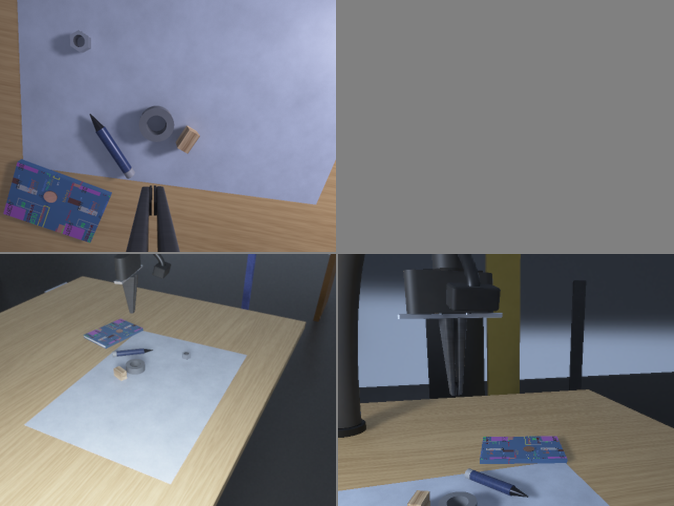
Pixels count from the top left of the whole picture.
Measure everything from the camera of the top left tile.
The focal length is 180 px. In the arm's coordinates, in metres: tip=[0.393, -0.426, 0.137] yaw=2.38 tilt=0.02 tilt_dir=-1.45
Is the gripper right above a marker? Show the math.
Marker: pixel (113, 148)
Going straight down, the gripper lands at: (154, 122)
Gap right in the image ~ -0.067 m
Gap up in the image ~ -0.041 m
Image right, in the arm's axes = (cos(yaw), sin(yaw)) = (cos(2.38), sin(2.38)) = (-0.724, 0.690)
Image up, in the arm's axes = (-sin(yaw), cos(yaw)) = (-0.690, -0.724)
Move = gap right * image right + gap up * image up = -0.067 * (-0.724, 0.690) + (-0.041) * (-0.690, -0.724) = (0.077, -0.017) m
Target = tip + move = (0.393, -0.426) + (0.077, -0.017) = (0.470, -0.443) m
Distance to move = sqrt(0.077**2 + (-0.017)**2) = 0.079 m
Lined up (within 0.02 m)? 0.079 >= 0.02, so no
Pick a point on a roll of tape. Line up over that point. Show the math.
Roll of tape: pixel (160, 133)
Going straight down, the gripper lands at: (154, 122)
Gap right in the image ~ 0.010 m
Gap up in the image ~ -0.016 m
Image right, in the arm's axes = (cos(yaw), sin(yaw)) = (cos(2.38), sin(2.38)) = (-0.724, 0.690)
Image up, in the arm's axes = (-sin(yaw), cos(yaw)) = (-0.690, -0.724)
Move = gap right * image right + gap up * image up = 0.010 * (-0.724, 0.690) + (-0.016) * (-0.690, -0.724) = (0.004, 0.018) m
Target = tip + move = (0.393, -0.426) + (0.004, 0.018) = (0.397, -0.408) m
Distance to move = sqrt(0.004**2 + 0.018**2) = 0.018 m
Lined up before moving (within 0.02 m)? 0.018 < 0.02, so yes
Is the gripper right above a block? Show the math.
Block: pixel (187, 139)
Going straight down, the gripper lands at: (154, 122)
Gap right in the image ~ 0.053 m
Gap up in the image ~ -0.022 m
Image right, in the arm's axes = (cos(yaw), sin(yaw)) = (cos(2.38), sin(2.38)) = (-0.724, 0.690)
Image up, in the arm's axes = (-sin(yaw), cos(yaw)) = (-0.690, -0.724)
Move = gap right * image right + gap up * image up = 0.053 * (-0.724, 0.690) + (-0.022) * (-0.690, -0.724) = (-0.023, 0.052) m
Target = tip + move = (0.393, -0.426) + (-0.023, 0.052) = (0.370, -0.374) m
Distance to move = sqrt((-0.023)**2 + 0.052**2) = 0.057 m
Lined up (within 0.02 m)? 0.057 >= 0.02, so no
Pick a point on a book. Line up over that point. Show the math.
Book: pixel (62, 214)
Going straight down, the gripper lands at: (154, 122)
Gap right in the image ~ -0.173 m
Gap up in the image ~ -0.177 m
Image right, in the arm's axes = (cos(yaw), sin(yaw)) = (cos(2.38), sin(2.38)) = (-0.724, 0.690)
Image up, in the arm's axes = (-sin(yaw), cos(yaw)) = (-0.690, -0.724)
Move = gap right * image right + gap up * image up = -0.173 * (-0.724, 0.690) + (-0.177) * (-0.690, -0.724) = (0.247, 0.009) m
Target = tip + move = (0.393, -0.426) + (0.247, 0.009) = (0.640, -0.417) m
Distance to move = sqrt(0.247**2 + 0.009**2) = 0.247 m
Lined up before moving (within 0.02 m)? 0.247 >= 0.02, so no
